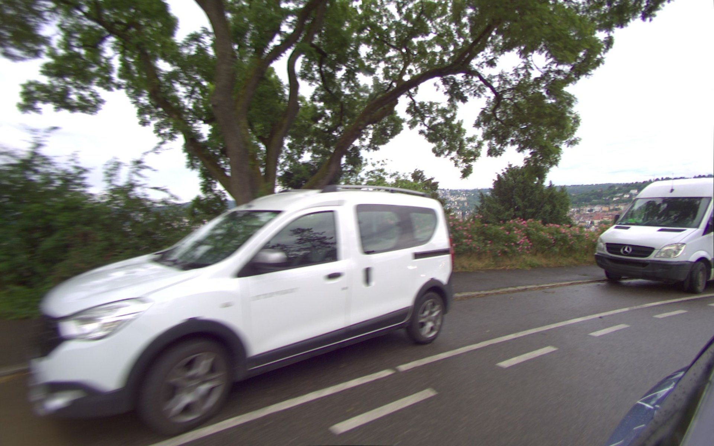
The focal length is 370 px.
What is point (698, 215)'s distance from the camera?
8.37 metres

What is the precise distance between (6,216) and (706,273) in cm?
1321

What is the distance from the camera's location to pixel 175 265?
315 centimetres

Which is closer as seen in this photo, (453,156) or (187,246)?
(187,246)

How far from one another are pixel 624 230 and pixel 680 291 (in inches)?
64.4

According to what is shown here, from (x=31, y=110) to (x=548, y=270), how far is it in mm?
16287

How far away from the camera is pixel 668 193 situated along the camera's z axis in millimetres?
9067

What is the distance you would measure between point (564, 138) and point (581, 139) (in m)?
0.65

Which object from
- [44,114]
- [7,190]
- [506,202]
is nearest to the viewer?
[7,190]

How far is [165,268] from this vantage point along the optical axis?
3.08 meters

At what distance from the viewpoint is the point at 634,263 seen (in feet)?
27.6

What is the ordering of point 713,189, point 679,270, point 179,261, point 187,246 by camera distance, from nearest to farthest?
point 179,261 → point 187,246 → point 679,270 → point 713,189

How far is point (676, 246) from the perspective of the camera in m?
7.93

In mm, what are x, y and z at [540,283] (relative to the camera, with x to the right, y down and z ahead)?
(4338, 1421, 8502)

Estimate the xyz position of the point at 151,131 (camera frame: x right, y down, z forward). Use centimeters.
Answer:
(-758, -319, 1398)

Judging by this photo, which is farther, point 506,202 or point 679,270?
point 506,202

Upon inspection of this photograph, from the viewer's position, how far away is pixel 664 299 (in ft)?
23.2

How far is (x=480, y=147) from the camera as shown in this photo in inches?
611

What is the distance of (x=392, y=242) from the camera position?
13.8ft

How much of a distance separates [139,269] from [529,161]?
43.8 feet

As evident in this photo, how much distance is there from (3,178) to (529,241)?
1216 centimetres

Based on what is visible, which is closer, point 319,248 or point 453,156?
point 319,248

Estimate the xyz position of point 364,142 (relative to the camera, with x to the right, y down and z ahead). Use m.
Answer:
(0.56, -3.40, 17.09)
